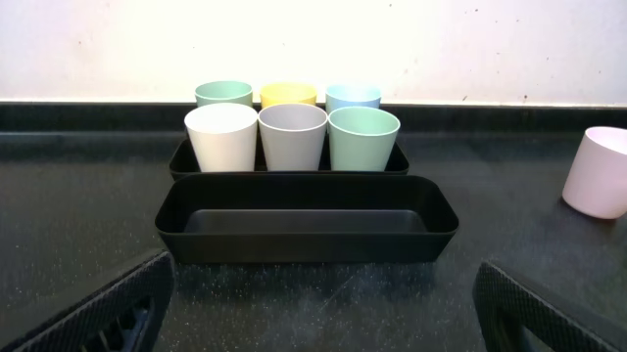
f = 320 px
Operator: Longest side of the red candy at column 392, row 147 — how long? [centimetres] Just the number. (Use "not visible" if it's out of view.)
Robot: not visible
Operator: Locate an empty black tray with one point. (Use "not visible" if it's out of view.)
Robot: column 306, row 224
